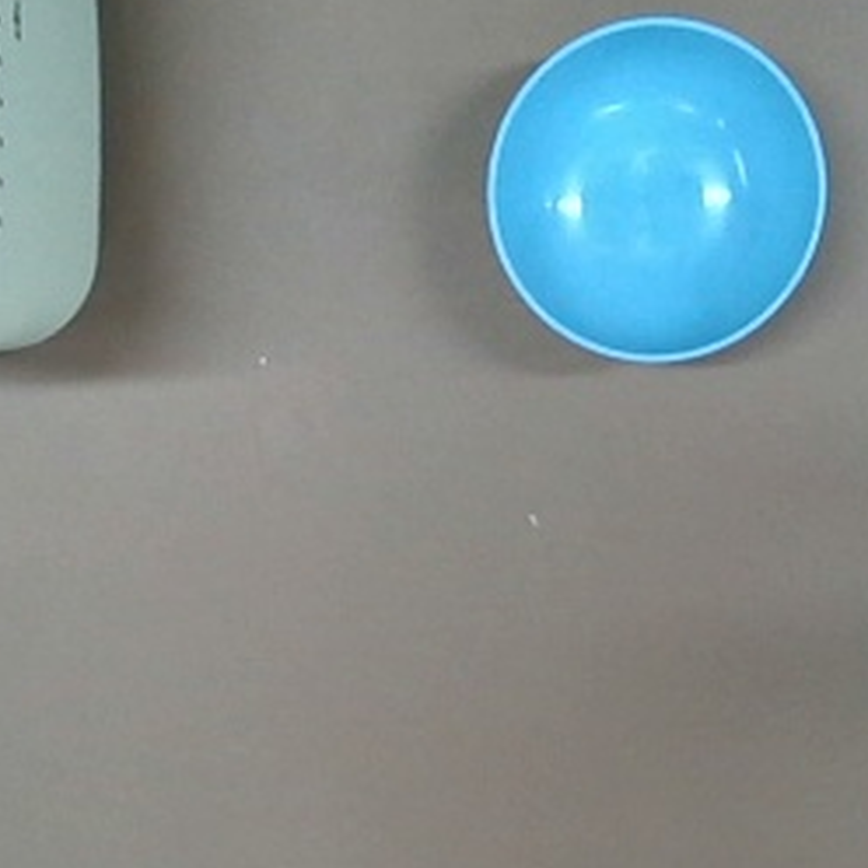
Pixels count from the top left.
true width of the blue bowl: 0.137 meters
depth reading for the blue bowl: 0.571 meters
